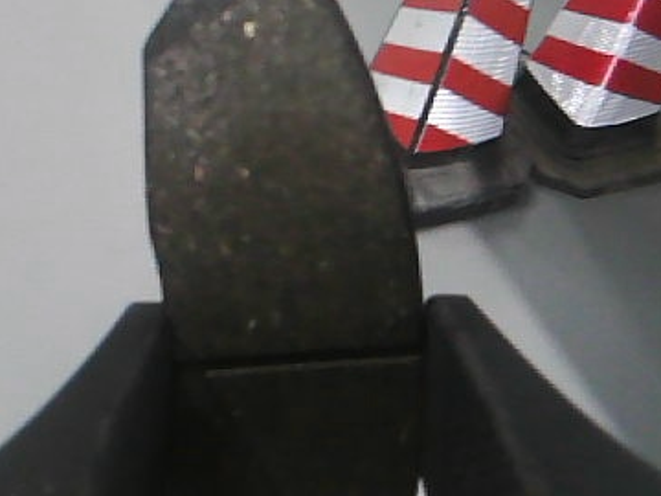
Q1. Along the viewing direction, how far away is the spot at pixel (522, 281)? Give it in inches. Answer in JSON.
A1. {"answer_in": 61.1}

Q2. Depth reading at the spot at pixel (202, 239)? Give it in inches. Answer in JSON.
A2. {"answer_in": 4.7}

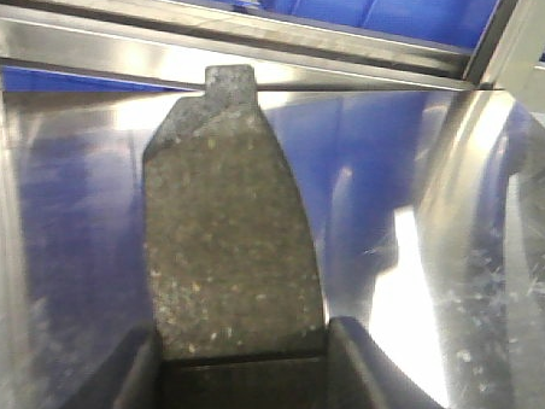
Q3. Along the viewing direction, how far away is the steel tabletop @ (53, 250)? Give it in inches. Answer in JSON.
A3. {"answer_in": 17.0}

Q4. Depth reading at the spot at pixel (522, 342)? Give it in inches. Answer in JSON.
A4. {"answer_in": 17.9}

